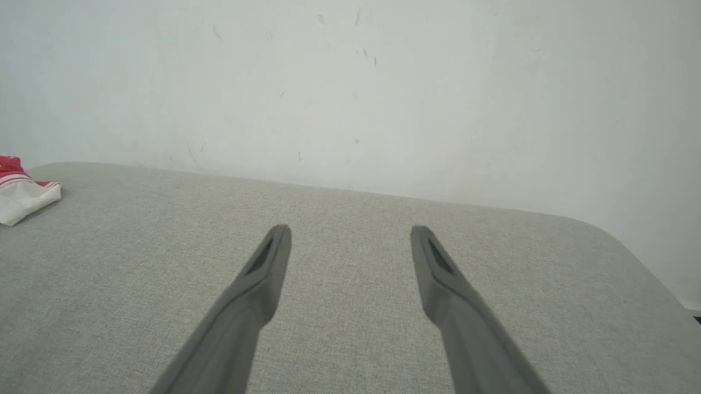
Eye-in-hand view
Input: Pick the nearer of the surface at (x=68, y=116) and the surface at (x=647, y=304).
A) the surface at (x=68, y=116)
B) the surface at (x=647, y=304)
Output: B
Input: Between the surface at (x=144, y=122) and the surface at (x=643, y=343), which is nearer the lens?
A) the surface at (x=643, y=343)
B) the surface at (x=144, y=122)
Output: A
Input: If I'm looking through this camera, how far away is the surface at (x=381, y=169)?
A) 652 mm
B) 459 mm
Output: A
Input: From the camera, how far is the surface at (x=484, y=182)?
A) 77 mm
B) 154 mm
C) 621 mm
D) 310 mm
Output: C
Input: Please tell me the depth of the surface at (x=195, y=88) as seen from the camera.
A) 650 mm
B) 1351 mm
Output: A
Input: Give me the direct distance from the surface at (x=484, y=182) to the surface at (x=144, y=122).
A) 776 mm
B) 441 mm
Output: A
